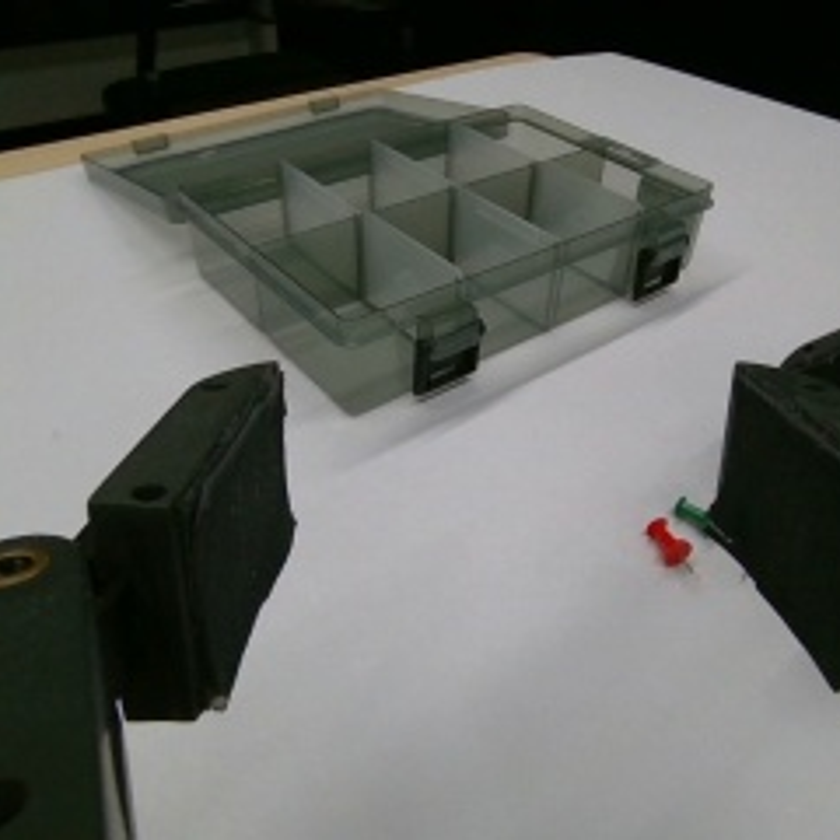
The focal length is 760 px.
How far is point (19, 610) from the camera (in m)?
0.063
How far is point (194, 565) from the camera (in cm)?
7.2
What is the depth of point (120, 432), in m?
0.257
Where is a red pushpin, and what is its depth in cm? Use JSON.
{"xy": [673, 547], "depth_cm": 22.0}
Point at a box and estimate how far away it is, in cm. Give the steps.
Pixel: (456, 208)
Endpoints: (210, 285), (695, 176)
Span in pixels = √((695 − 210)² + (285 − 176)²) = 497 px
Actual span ≈ 22.1 cm
Depth = focal length × actual span ÷ span in pixels = 760 × 22.1 ÷ 497 = 33.8 cm
